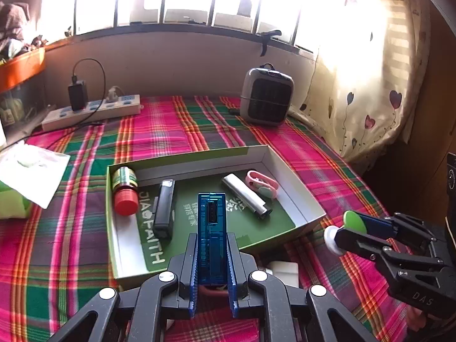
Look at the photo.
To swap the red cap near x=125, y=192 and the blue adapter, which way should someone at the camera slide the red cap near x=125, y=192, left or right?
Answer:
right
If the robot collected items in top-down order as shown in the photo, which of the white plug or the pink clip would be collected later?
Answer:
the white plug
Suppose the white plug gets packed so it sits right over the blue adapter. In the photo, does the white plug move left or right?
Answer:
left
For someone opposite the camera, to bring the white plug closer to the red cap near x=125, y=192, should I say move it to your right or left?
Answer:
right
